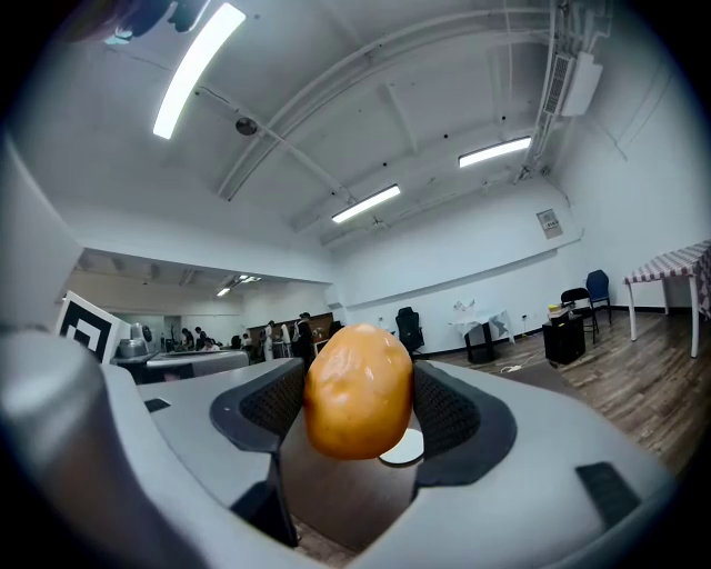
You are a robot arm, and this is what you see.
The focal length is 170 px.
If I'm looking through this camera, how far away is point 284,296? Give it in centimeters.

609.4

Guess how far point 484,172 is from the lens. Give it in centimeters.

281.1

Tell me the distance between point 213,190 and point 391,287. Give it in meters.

4.354

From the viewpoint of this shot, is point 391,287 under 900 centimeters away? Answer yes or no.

Yes.

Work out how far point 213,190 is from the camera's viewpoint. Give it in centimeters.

234.9

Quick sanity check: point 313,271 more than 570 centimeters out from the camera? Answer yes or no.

No.

